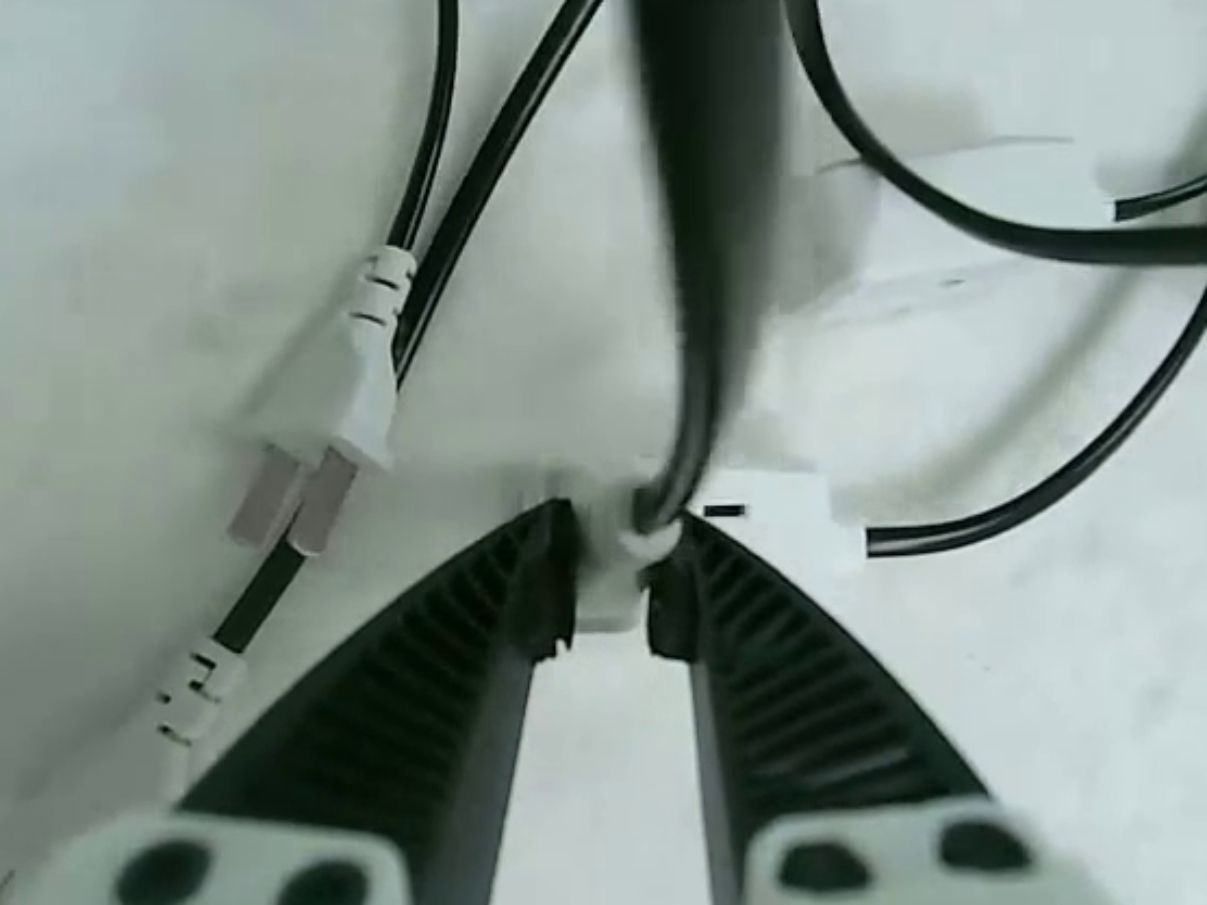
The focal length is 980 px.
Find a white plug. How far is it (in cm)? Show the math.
Location: (324, 417)
Edges: (298, 548), (357, 278)
Apparent size = √((357 − 298)² + (548 − 278)²) = 276 px
Physical size ≈ 4.4 cm
Depth = focal length × physical size ÷ apparent size = 980 × 4.4 ÷ 276 = 15.6 cm
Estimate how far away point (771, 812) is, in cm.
8.3
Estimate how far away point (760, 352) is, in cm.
17.6
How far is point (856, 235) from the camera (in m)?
0.147
